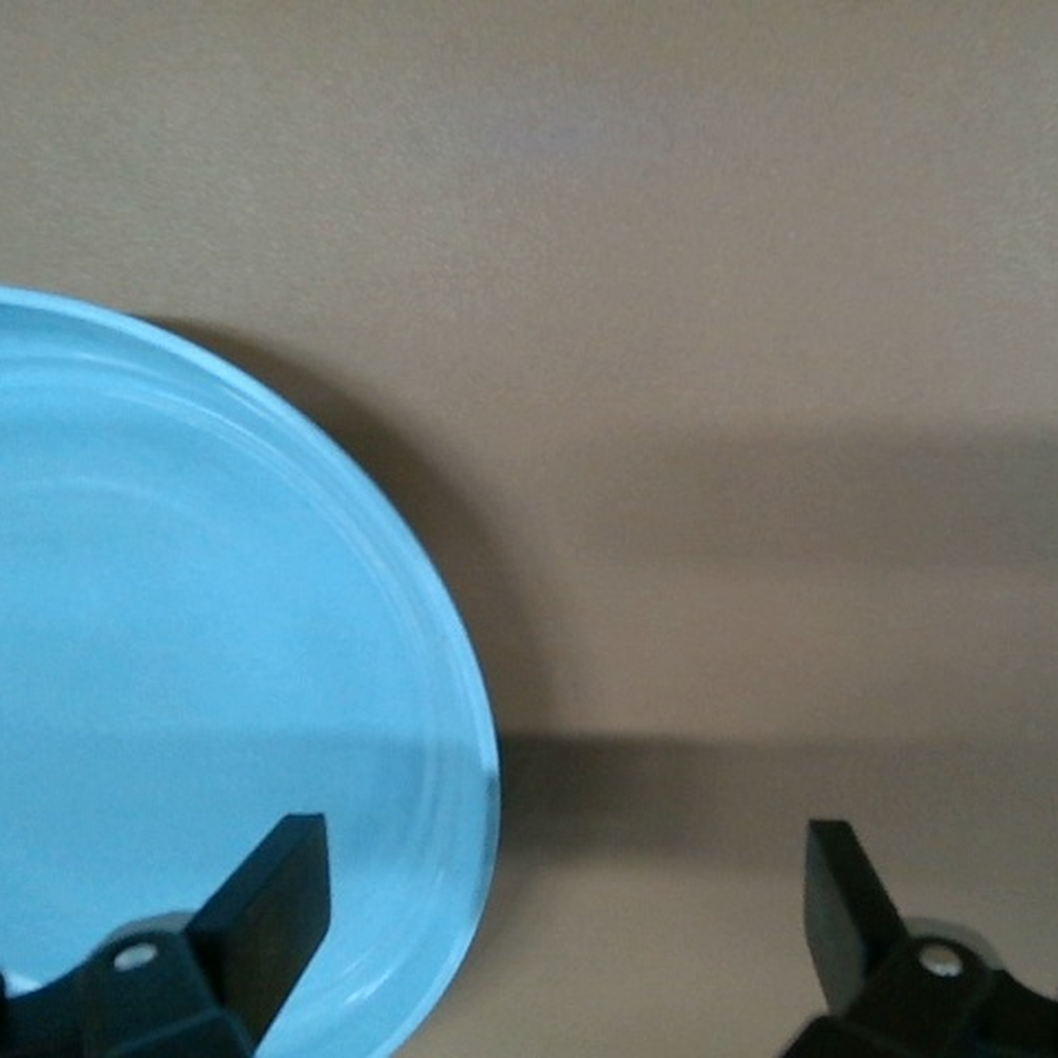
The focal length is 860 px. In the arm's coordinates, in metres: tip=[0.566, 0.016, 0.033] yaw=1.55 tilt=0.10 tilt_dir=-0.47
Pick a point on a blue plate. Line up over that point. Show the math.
Blue plate: pixel (192, 638)
Where the gripper would land: (590, 754)
Gap right in the image ≈ -0.091 m
Gap up in the image ≈ 0.029 m
Image right, in the arm's axes = (cos(yaw), sin(yaw)) = (cos(1.55), sin(1.55)) = (0.021, 1.000)
Image up, in the arm's axes = (-sin(yaw), cos(yaw)) = (-1.000, 0.021)
Move = gap right × image right + gap up × image up = -0.091 × (0.021, 1.000) + 0.029 × (-1.000, 0.021) = (-0.031, -0.090) m
New position = tip + move = (0.566, 0.016) + (-0.031, -0.090) = (0.535, -0.074) m
Distance to move = √((-0.031)² + (-0.090)²) = 0.095 m
Already lined up (within 0.02 m)? 0.095 ≥ 0.02, so no
